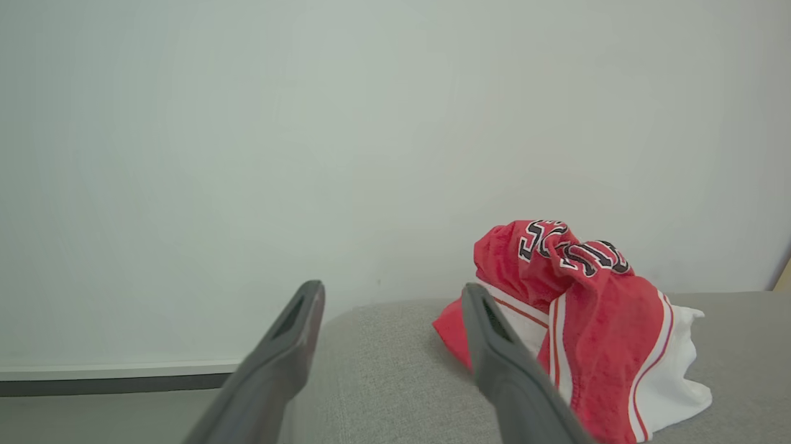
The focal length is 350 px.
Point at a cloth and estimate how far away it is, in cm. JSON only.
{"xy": [601, 327], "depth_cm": 25.8}
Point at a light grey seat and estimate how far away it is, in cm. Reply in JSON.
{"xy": [396, 438], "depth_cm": 29.0}
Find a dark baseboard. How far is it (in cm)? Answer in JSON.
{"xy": [131, 384], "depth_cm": 70.4}
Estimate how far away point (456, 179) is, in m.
0.689
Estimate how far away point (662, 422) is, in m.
0.290
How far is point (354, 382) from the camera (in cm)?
35.4
